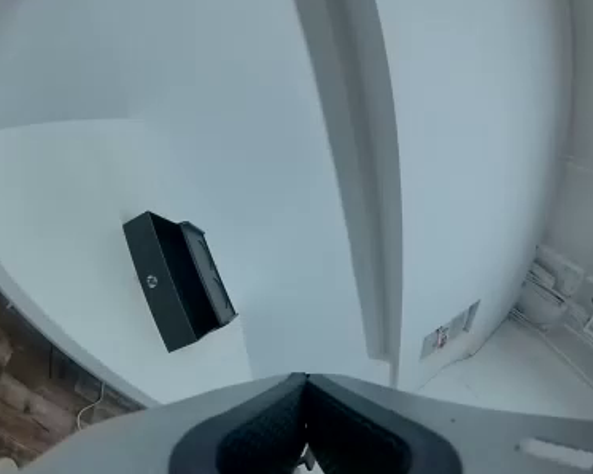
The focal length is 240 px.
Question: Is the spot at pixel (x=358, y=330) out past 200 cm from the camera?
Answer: No

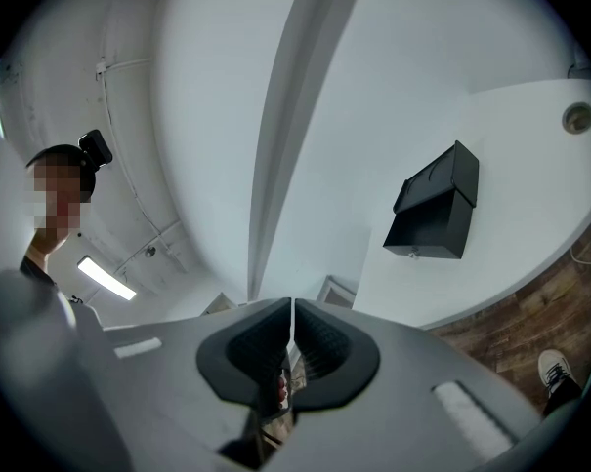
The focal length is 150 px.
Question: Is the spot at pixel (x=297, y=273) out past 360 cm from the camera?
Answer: No

